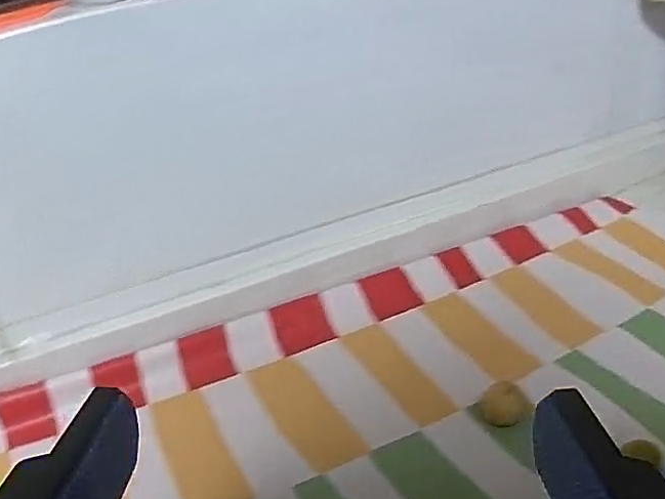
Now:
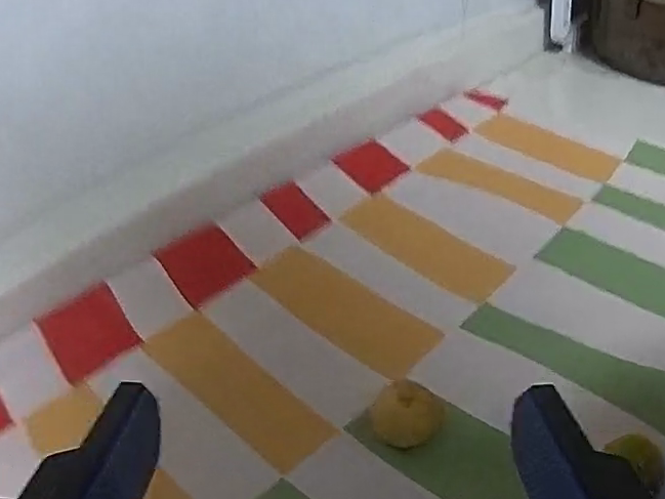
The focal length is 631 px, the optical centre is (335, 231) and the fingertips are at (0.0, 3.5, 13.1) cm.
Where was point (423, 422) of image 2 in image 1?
[514, 408]
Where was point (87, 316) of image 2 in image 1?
[303, 313]
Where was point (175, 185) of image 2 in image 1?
[380, 235]
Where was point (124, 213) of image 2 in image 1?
[343, 247]
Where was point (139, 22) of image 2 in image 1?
[371, 118]
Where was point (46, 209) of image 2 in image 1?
[289, 236]
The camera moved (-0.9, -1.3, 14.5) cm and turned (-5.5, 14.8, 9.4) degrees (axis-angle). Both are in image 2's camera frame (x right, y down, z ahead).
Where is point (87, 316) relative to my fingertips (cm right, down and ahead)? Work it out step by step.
In image 1: (303, 313)
Lens distortion: too large to triangulate
Depth ≈ 30.0 cm
Right of the camera ≈ -12.5 cm
Down from the camera ≈ 4.3 cm
Offset = (right, down, depth) − fingertips = (-12.5, 4.3, 30.0) − (0.0, 3.5, 13.1) = (-12.5, 0.8, 16.9) cm
Is that point where the fingertips would close? no
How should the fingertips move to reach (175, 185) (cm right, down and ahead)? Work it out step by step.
In image 1: (380, 235)
Lens distortion: too large to triangulate
Depth ≈ 33.6 cm
Right of the camera ≈ -8.7 cm
Down from the camera ≈ -2.5 cm
Offset = (right, down, depth) − fingertips = (-8.7, -2.5, 33.6) − (0.0, 3.5, 13.1) = (-8.7, -6.0, 20.5) cm
Is that point where the fingertips would close? no
